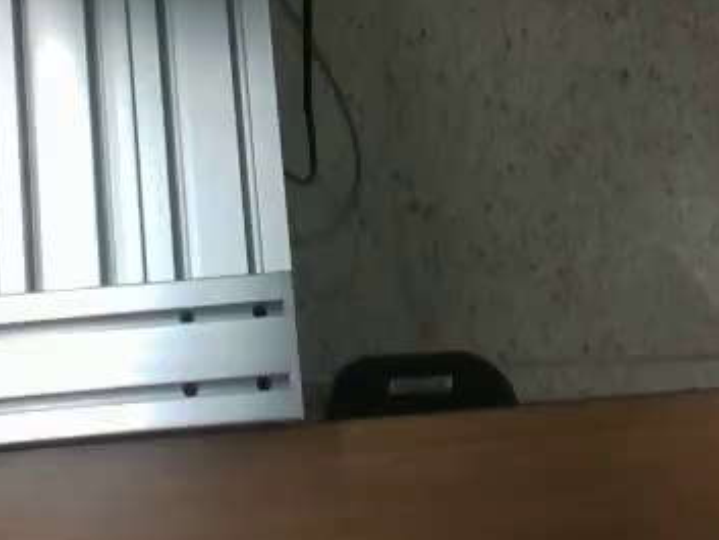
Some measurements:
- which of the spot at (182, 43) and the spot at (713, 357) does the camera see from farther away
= spot at (713, 357)
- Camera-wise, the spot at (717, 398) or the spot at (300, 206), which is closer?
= spot at (717, 398)
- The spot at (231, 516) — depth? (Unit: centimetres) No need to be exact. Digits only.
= 55
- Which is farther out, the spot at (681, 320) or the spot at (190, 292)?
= spot at (681, 320)
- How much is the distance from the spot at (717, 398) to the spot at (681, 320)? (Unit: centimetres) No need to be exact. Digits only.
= 75
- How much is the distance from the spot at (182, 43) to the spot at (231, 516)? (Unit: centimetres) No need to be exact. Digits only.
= 21
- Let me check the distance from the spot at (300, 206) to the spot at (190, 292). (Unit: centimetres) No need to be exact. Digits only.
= 79
